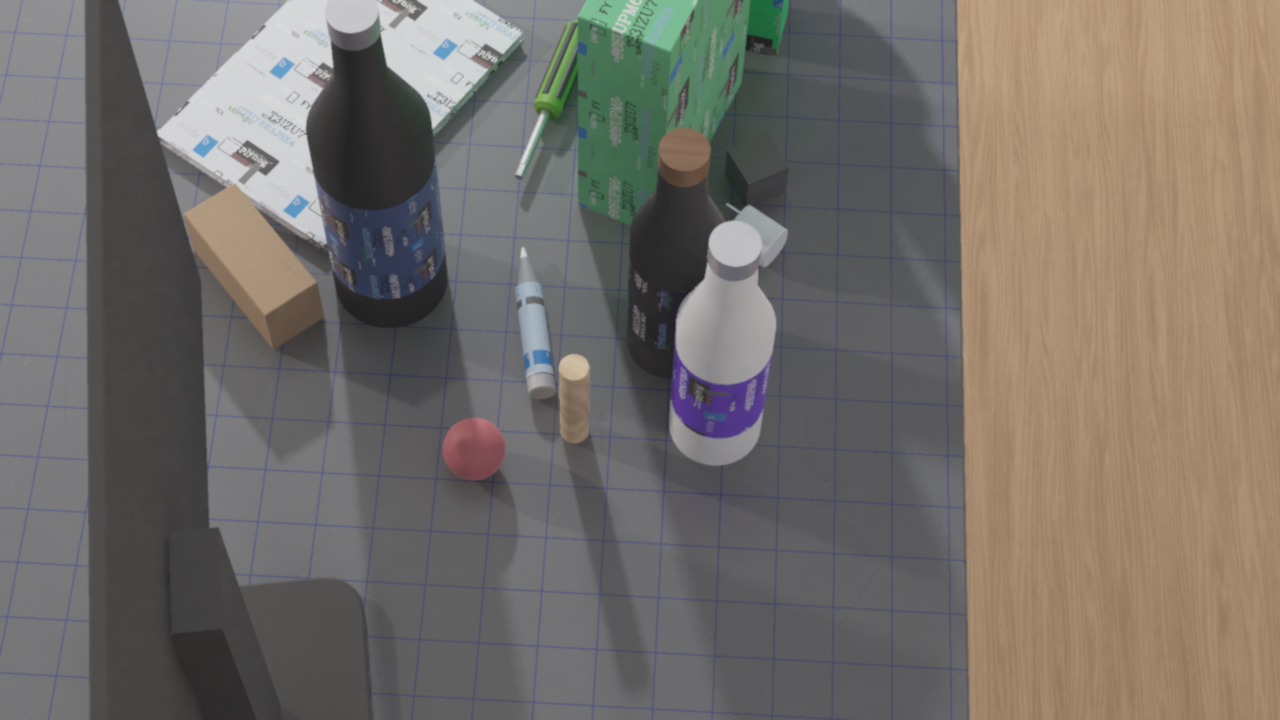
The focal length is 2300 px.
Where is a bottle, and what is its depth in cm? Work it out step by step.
Location: (723, 352)
Edge pixels: (675, 336), (772, 350)
Span in pixels = sqrt((772 - 675)**2 + (350 - 336)**2) = 98 px
Actual span ~ 5.9 cm
Depth = focal length * actual span / span in pixels = 2300 * 5.9 / 98 = 138.5 cm
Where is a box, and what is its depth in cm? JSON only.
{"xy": [649, 88], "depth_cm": 142.6}
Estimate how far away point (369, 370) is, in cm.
152.2
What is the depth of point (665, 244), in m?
1.388
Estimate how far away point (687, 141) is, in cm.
133.7
